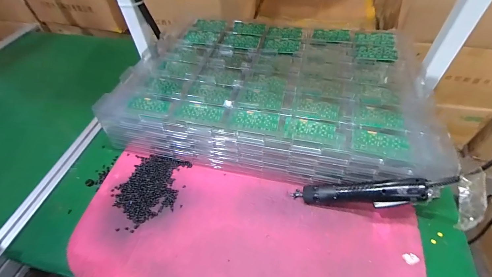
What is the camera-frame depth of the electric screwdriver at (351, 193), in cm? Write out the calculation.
Edge pixels: (292, 196), (429, 187)
Actual size parallel to the image plane ≈ 24.4 cm
Size in the image = √((429 − 292)² + (196 − 187)²) = 137 px
Focal length ≈ 250 px
Distance from the camera = focal length × actual size ÷ size in the image = 250 × 24.4 ÷ 137 = 44.5 cm
